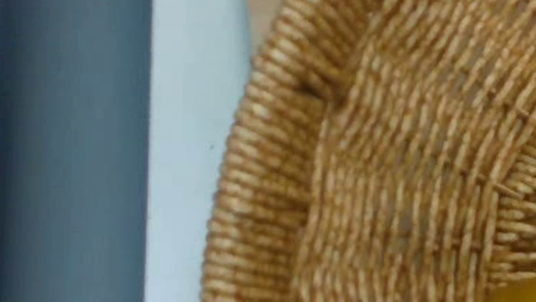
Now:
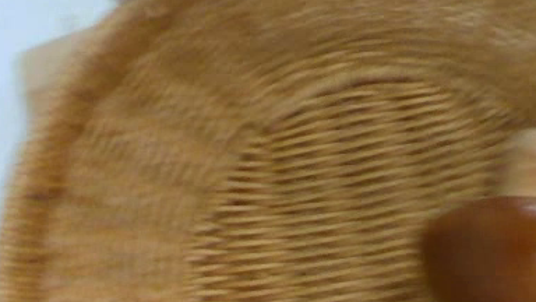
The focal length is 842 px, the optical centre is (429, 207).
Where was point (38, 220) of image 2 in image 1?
[298, 134]
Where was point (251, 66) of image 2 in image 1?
out of view
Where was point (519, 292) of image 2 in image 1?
out of view
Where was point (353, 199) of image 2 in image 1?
out of view
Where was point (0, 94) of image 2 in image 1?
out of view
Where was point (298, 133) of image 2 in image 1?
out of view
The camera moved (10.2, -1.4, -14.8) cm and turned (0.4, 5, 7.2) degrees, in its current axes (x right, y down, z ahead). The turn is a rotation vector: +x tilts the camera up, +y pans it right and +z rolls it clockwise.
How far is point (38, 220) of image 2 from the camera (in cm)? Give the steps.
Match in image 1: (298, 134)
Lens distortion: small
Without the rotation = (298, 134) rotated by (-0.4, -5, -7.2) degrees = (214, 161)
Shift in x = 214 - 38 = 176 px
Pixels from centre = 214 - 429 = -215 px
Depth = (focal length * move right - pixels from centre * move ahead) / shift = (842 * 10.2 - (-215) * (-14.8)) / 176 = (8588.4 - 3182) / 176 = 5406.4 / 176 = 30.7 cm
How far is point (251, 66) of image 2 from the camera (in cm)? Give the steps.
Match in image 1: out of view, so can't triangulate
Depth by eye ~ 35.1 cm
